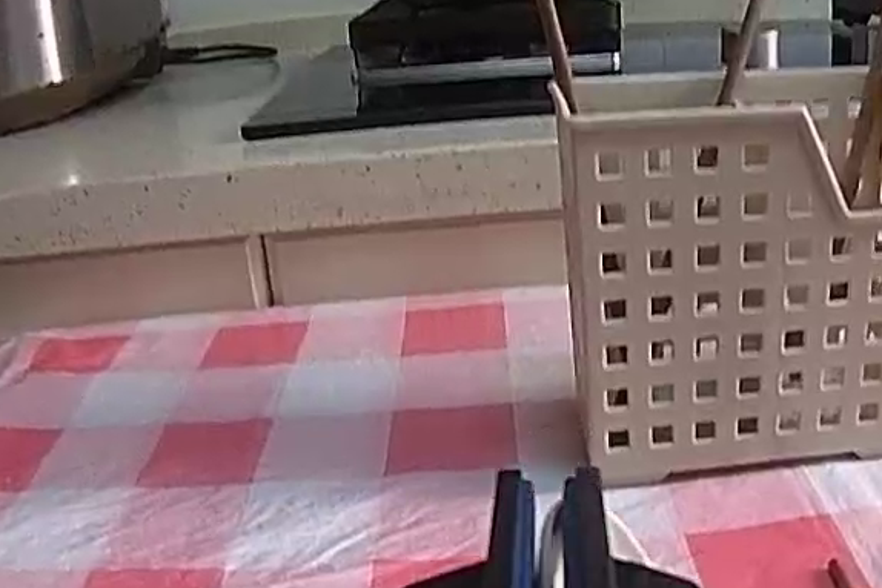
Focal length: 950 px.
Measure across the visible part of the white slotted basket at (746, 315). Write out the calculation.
True span ≈ 16.0 cm
Opposite edges: (750, 76), (774, 460)
Apparent span = √((774 − 750)² + (460 − 76)²) = 385 px
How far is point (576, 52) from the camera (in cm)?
73.9
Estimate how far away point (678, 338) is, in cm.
34.5
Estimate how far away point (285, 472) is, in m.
0.39
